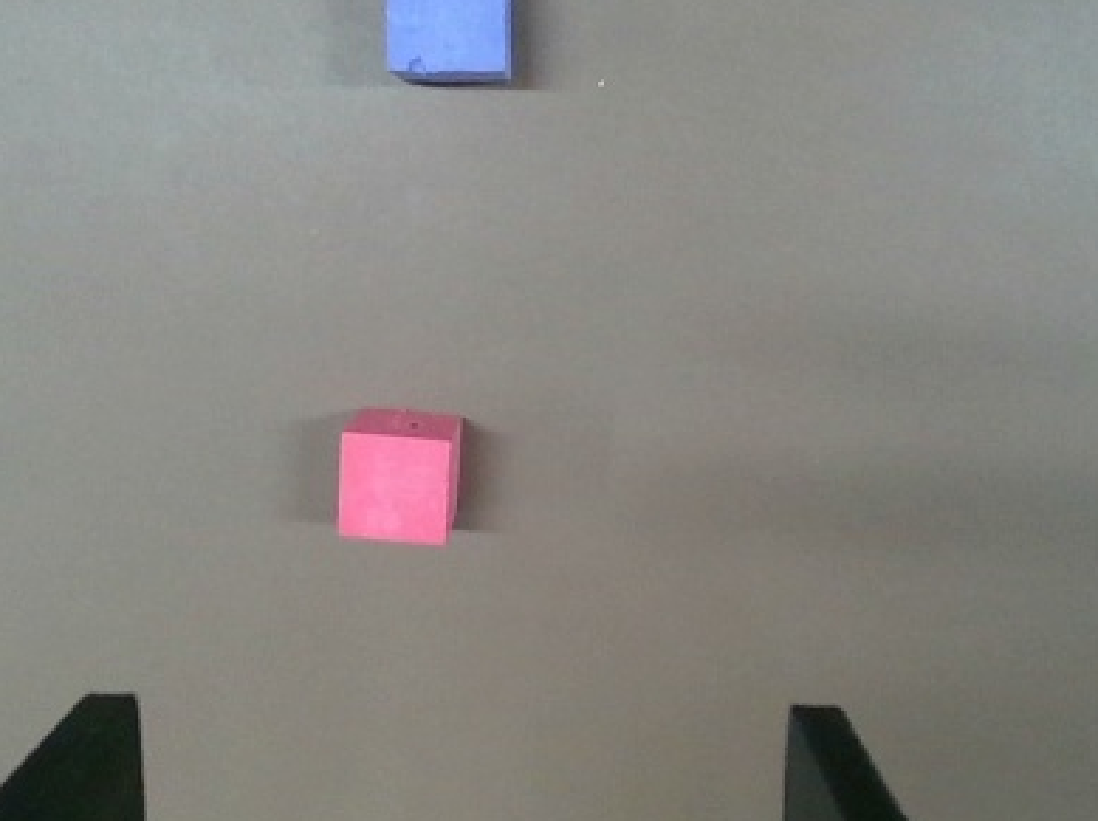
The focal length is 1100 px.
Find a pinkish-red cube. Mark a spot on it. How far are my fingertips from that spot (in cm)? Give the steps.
Where the fingertips would meet: at (465, 766), depth ≈ 16.4 cm
Pinkish-red cube: at (396, 455), depth ≈ 58.9 cm
Forward = object depth - fingertip depth = 58.9 - 16.4 = 42.5 cm
Right of the fingertips ≈ -6.3 cm
Down from the fingertips ≈ -0.7 cm
Distance = √(forward² + right² + down²) = √(42.5² + (-6.3)² + (-0.7)²) = 43.0 cm
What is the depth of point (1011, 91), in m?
0.608
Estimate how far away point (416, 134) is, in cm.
62.0
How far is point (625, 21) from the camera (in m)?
0.607
